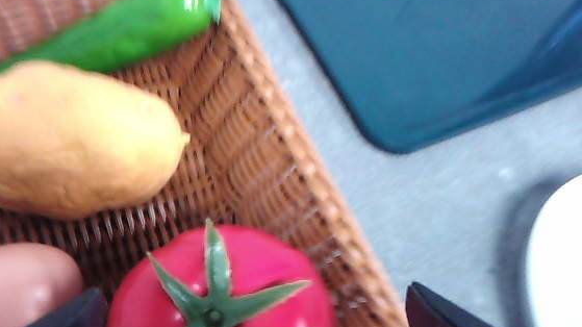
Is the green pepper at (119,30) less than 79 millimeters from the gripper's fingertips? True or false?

False.

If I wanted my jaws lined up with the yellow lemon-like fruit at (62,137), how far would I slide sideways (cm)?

7.5 centimeters left.

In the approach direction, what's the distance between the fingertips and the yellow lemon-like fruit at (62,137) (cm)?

7.1 centimeters.

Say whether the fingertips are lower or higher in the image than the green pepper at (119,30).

Lower.

